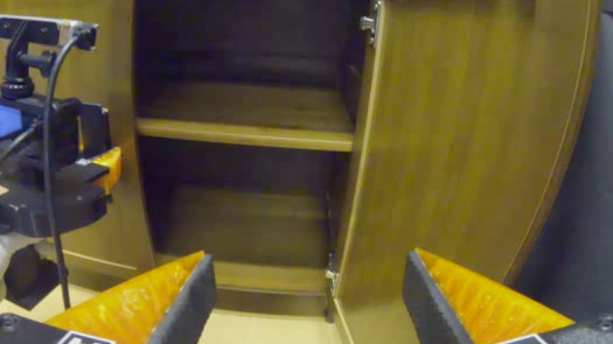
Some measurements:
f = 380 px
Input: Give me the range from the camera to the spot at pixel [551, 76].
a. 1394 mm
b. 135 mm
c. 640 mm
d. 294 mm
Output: b
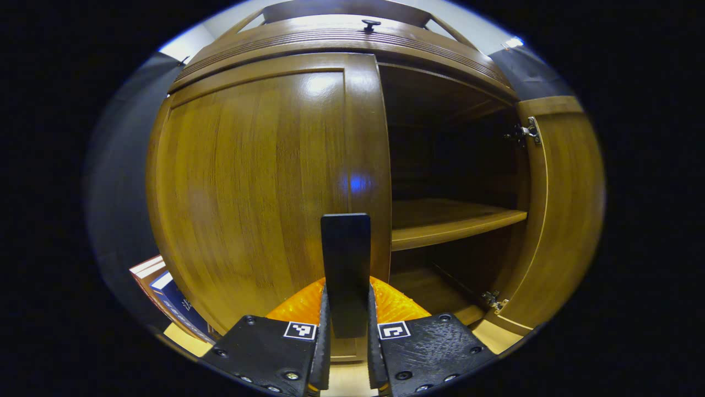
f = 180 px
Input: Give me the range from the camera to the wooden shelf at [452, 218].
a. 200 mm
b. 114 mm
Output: a
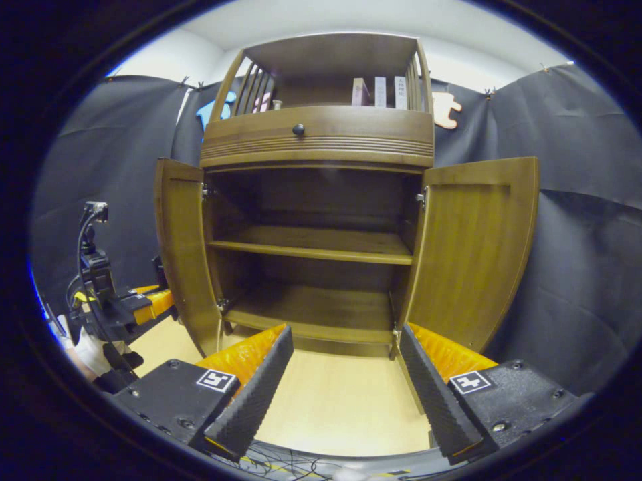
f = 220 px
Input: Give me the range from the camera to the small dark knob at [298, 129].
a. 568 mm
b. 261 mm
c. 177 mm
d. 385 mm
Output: d
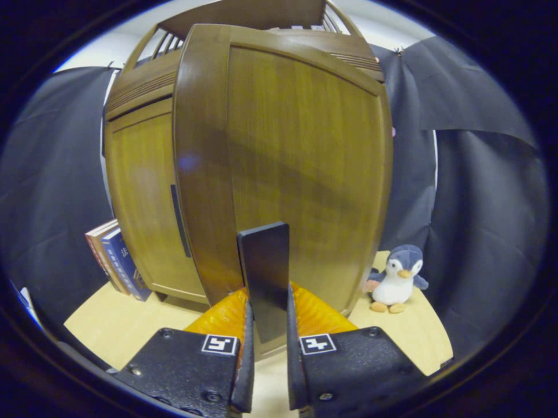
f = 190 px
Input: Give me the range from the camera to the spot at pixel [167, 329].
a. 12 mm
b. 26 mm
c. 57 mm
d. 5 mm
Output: c
